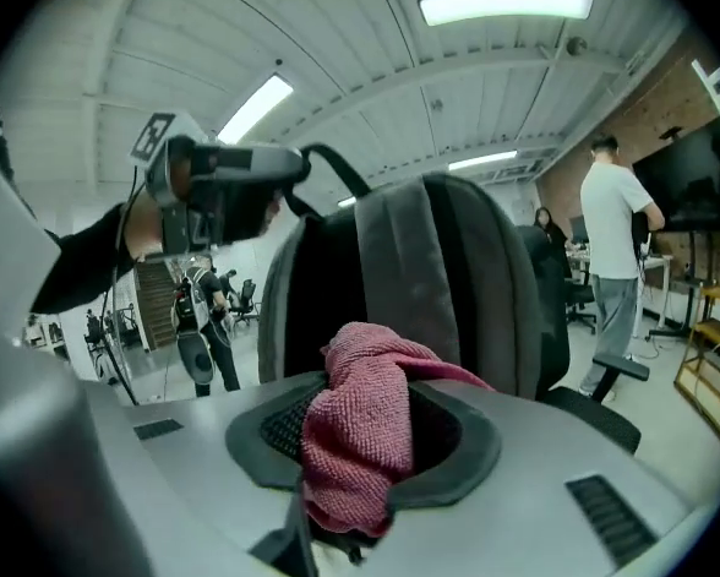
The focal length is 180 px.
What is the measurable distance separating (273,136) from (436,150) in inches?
103.22

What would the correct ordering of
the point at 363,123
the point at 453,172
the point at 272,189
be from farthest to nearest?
the point at 453,172, the point at 363,123, the point at 272,189

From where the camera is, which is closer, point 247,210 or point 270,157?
point 270,157

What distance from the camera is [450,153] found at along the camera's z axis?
2.665 meters

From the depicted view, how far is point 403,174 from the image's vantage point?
10.292 feet

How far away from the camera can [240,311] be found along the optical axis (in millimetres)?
4140

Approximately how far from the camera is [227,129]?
1042 mm

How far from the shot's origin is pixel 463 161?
93.38 inches

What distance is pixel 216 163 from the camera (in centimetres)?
11.8

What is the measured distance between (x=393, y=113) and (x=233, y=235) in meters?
2.636

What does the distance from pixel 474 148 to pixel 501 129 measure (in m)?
0.602

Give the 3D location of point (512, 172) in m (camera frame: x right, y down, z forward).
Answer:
(3.544, -2.671, 3.086)

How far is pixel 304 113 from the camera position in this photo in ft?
4.955

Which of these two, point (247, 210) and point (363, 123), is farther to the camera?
point (363, 123)

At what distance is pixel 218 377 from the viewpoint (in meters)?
2.050

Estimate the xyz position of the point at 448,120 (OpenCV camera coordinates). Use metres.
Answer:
(1.219, -2.300, 1.836)

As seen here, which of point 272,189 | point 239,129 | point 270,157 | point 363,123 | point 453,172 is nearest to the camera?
point 270,157

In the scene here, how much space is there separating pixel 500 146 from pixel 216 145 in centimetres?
405.1

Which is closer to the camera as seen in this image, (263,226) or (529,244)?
(263,226)

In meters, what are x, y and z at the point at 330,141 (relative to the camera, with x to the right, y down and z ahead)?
(-0.428, -2.036, 2.133)

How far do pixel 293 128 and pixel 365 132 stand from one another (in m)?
0.969

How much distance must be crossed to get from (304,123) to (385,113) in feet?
3.206

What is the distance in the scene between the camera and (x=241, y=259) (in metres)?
4.569
